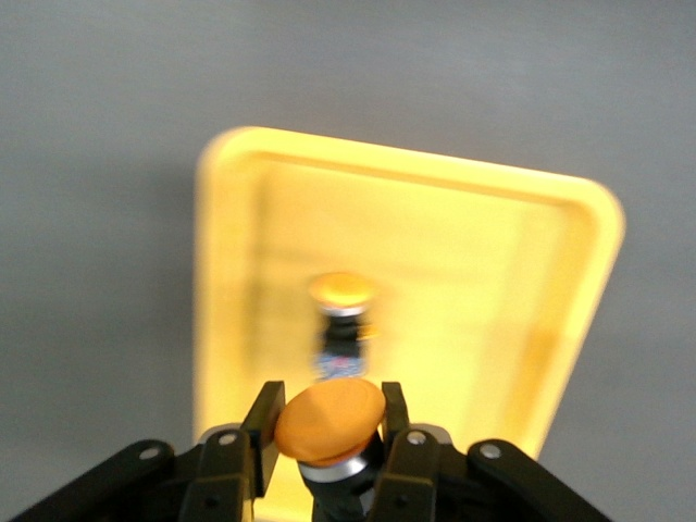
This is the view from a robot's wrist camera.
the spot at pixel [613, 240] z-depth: 10 inches.
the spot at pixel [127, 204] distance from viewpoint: 12 inches.
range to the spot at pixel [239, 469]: 4 inches.
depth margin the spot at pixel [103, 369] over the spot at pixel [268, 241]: 2 inches.
